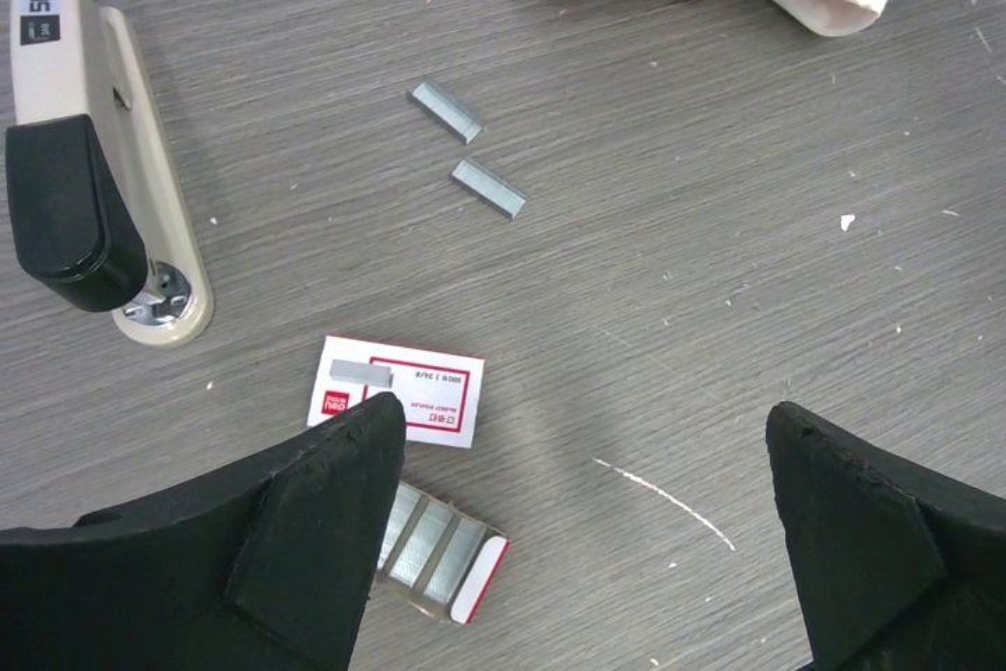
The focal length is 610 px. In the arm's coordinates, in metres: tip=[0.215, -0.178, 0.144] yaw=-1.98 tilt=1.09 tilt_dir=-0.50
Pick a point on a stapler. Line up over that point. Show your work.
Stapler: at (105, 241)
Spot straight below the gripper: (533, 436)
Offset right in the picture ≈ -0.148 m
Offset up in the picture ≈ 0.058 m
Picture right, in the arm's axes = (cos(yaw), sin(yaw)) = (cos(-1.98), sin(-1.98)) = (-0.398, -0.917)
Picture up, in the arm's axes = (-sin(yaw), cos(yaw)) = (0.917, -0.398)
Move = offset right · picture right + offset up · picture up = -0.148 · (-0.398, -0.917) + 0.058 · (0.917, -0.398) = (0.112, 0.113) m
New position = tip + move = (0.215, -0.178) + (0.112, 0.113) = (0.327, -0.065) m
Length of the move = √(0.112² + 0.113²) = 0.159 m
Lined up to begin with (within 0.02 m)? 0.159 ≥ 0.02, so no
